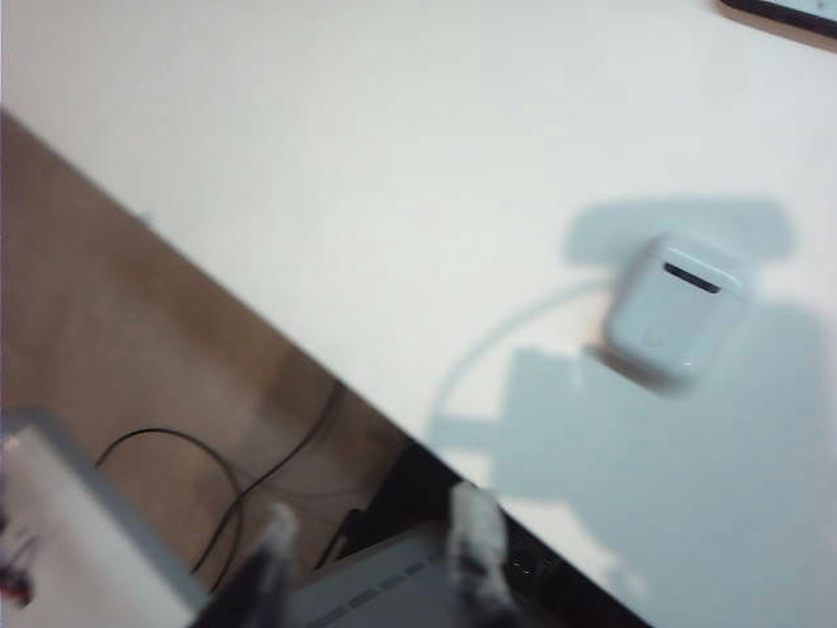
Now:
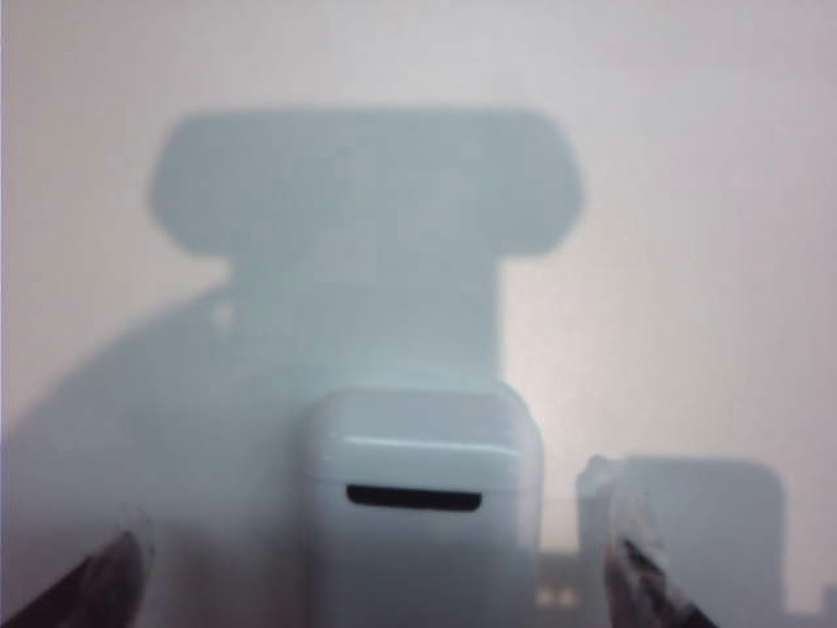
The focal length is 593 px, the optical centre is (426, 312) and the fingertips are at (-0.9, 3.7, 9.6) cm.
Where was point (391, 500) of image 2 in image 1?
[679, 276]
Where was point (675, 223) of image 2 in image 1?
out of view
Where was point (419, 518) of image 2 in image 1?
[687, 287]
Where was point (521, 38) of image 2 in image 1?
out of view
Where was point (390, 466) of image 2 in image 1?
[686, 263]
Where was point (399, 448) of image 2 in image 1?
[692, 259]
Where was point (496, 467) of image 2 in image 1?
[729, 283]
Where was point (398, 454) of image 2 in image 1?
[691, 261]
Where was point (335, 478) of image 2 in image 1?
[662, 257]
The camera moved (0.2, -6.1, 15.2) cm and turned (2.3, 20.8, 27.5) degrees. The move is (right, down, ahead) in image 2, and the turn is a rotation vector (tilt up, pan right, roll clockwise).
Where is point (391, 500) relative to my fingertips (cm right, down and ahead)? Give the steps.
Same point in image 1: (679, 276)
Lens distortion: small
Without the rotation = (679, 276) rotated by (-2.3, -20.8, -27.5) degrees = (422, 246)
Shift in y = 246 - 500 = -254 px
Pixels from centre = 246 - 312 = -66 px
Depth = (focal length * move down - pixels from centre * move ahead) / shift = (593 * (-6.1) - (-66) * 15.2) / (-254) = (-3617.3 - (-1003.2)) / (-254) = -2614.1 / (-254) = 10.3 cm
Right of the camera = (x - centre x) * depth / focal length = (391 - 426) * 10.3 / 593 = -0.6 cm
Down from the camera = (y - centre y) * depth / focal length = (500 - 312) * 10.3 / 593 = 3.3 cm
From the fingertips = (right, down, depth) - fingertips = (-0.6, 3.3, 10.3) - (-0.9, 3.7, 9.6) = (0.3, -0.4, 0.7) cm
Between the fingers? maybe
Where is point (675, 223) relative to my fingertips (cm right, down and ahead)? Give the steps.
Same point in image 1: out of view, so can't triangulate
Estimated depth ≈ 11.4 cm
Right of the camera = (x - centre x) * depth / focal length = (675 - 426) * 11.4 / 593 = 4.8 cm
Down from the camera = (y - centre y) * depth / focal length = (223 - 312) * 11.4 / 593 = -1.7 cm
From the fingertips = (right, down, depth) - fingertips = (4.8, -1.7, 11.4) - (-0.9, 3.7, 9.6) = (5.7, -5.4, 1.8) cm
Between the fingers? no
